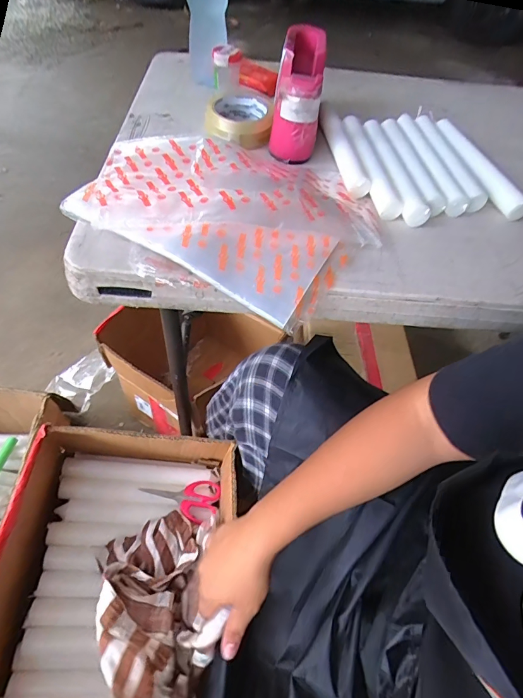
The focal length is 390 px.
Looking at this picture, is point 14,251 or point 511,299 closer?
point 511,299

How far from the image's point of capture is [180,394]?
671 mm

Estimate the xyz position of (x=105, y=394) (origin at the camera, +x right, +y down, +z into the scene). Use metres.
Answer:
(-0.417, 0.120, 1.043)

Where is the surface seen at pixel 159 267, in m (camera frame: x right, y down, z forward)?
(-0.103, -0.082, 0.395)

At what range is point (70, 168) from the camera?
62.17 inches

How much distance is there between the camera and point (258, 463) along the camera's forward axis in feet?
1.67

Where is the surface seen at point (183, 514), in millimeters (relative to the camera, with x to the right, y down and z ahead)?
(-111, 234, 555)

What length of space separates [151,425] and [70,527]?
20.07 inches

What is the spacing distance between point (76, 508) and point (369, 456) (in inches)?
16.61

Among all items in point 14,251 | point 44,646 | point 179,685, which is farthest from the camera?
point 14,251

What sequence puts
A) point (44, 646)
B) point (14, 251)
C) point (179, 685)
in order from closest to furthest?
point (179, 685)
point (44, 646)
point (14, 251)

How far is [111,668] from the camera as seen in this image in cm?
38.3

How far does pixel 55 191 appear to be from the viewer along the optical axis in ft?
4.81

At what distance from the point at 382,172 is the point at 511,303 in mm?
213

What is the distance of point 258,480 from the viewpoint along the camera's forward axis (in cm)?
52.8

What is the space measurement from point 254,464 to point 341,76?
2.387 ft

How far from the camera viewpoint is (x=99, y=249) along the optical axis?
1.321ft

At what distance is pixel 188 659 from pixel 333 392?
1.108 feet

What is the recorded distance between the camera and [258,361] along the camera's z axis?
1.625 ft

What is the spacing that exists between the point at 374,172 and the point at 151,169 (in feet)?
0.87

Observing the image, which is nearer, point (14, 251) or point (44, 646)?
point (44, 646)

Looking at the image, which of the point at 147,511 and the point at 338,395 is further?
the point at 147,511

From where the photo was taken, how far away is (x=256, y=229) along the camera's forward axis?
410 mm
